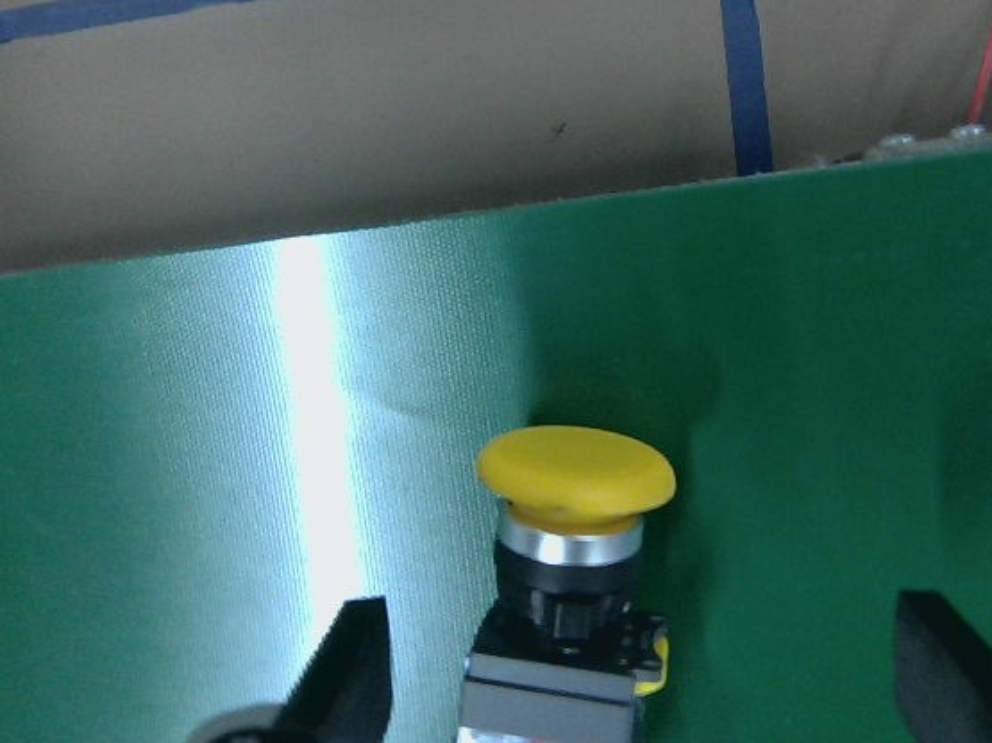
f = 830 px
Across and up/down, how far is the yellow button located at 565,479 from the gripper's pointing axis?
Left: 1.4 centimetres / up: 2.5 centimetres

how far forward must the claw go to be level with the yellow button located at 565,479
0.6 centimetres

